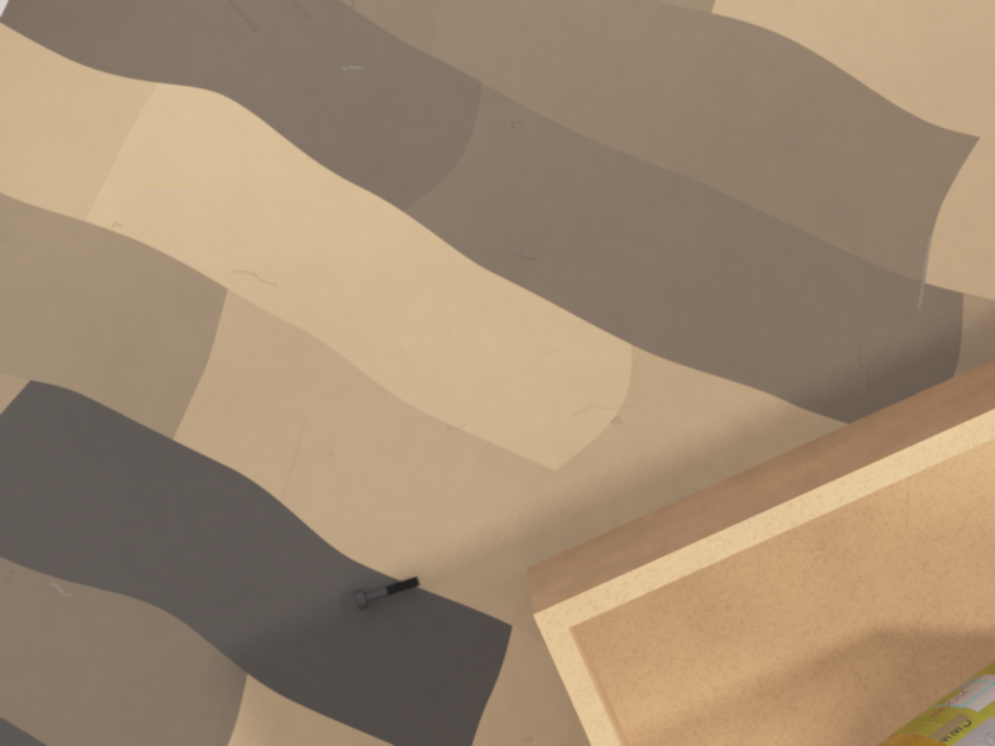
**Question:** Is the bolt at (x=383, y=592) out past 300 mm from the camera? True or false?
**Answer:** True

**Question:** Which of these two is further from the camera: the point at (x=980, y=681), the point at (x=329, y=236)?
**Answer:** The point at (x=329, y=236)

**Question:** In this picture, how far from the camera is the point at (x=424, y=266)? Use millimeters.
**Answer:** 638 mm

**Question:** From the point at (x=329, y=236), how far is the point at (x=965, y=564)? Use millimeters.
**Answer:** 247 mm

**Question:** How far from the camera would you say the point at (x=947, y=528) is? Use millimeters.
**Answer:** 635 mm

